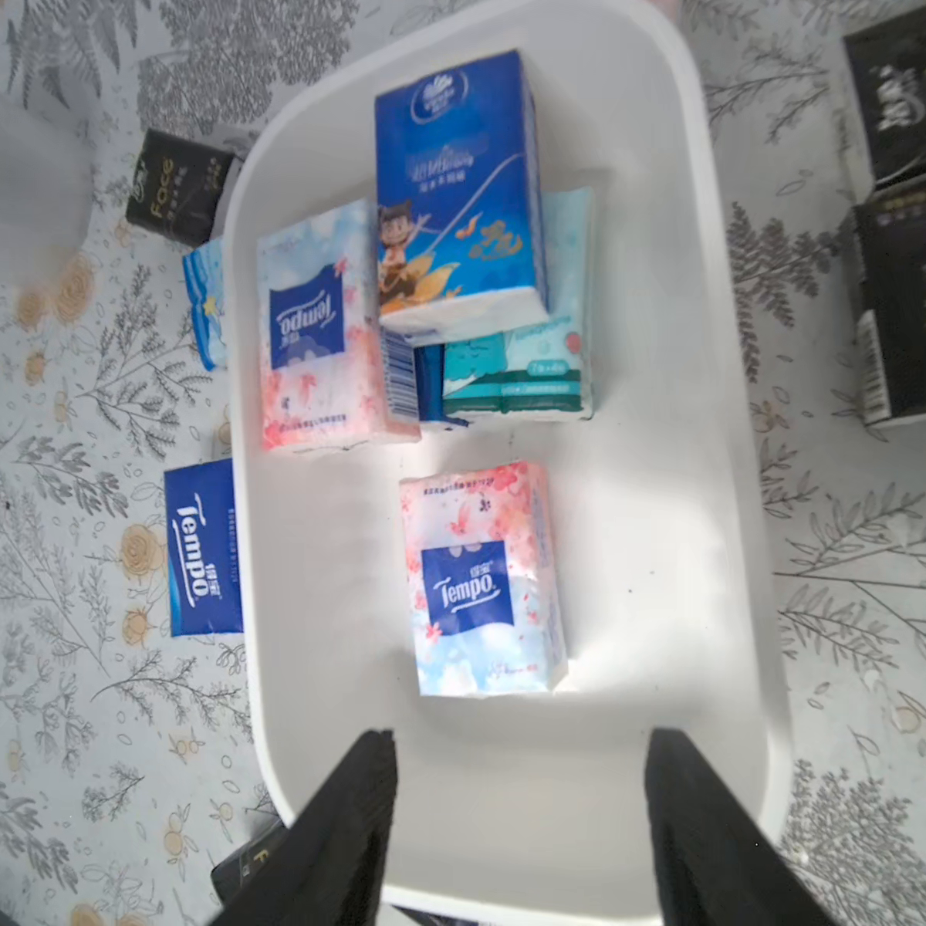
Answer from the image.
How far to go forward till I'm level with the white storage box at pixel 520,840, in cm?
3.7 centimetres
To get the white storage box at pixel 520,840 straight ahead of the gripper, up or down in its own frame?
down
